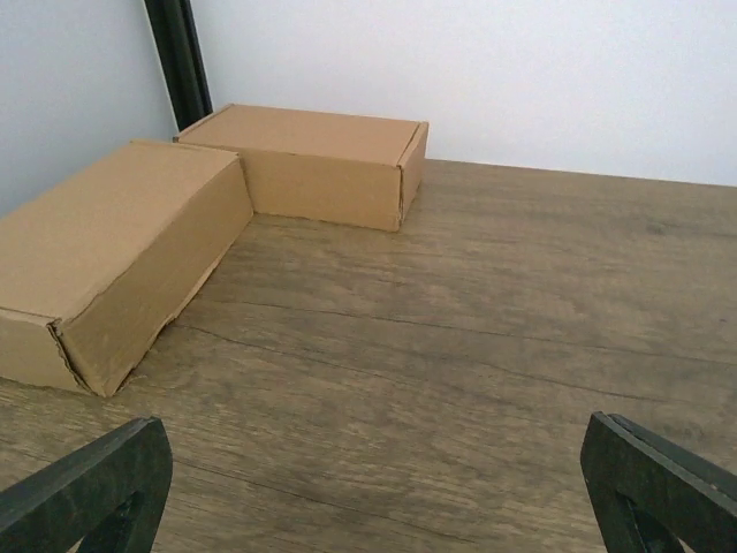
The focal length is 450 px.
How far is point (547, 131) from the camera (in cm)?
43.2
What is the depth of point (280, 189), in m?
0.343
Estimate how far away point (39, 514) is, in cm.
6.0
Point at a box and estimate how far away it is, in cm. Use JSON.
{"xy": [108, 254], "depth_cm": 22.8}
